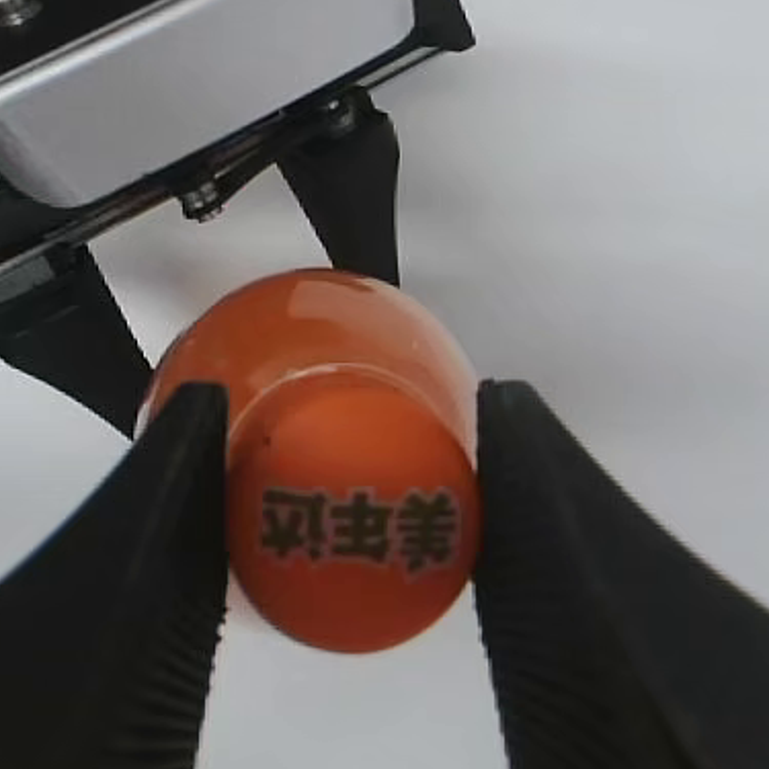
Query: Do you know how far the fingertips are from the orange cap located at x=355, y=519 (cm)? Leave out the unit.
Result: 1.2
